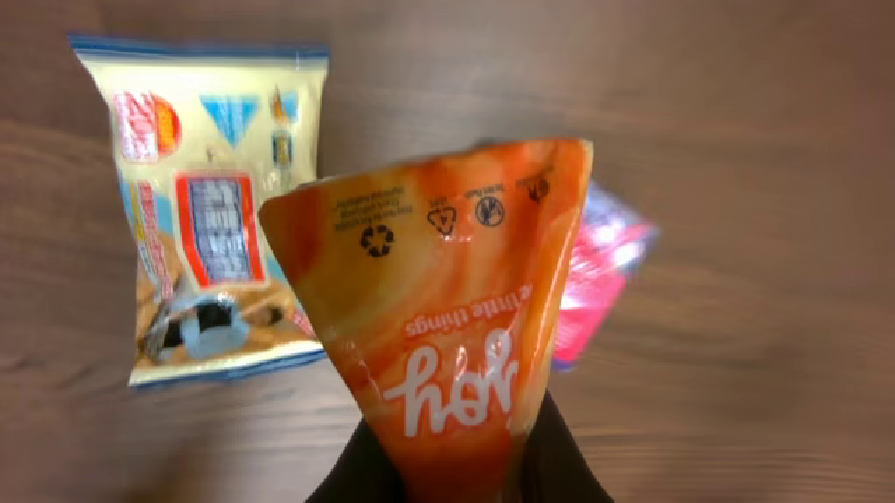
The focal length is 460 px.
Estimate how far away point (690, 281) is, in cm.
40.0
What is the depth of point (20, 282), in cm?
30.3
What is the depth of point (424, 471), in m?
0.062
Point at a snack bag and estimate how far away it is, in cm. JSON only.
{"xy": [213, 105], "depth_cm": 26.4}
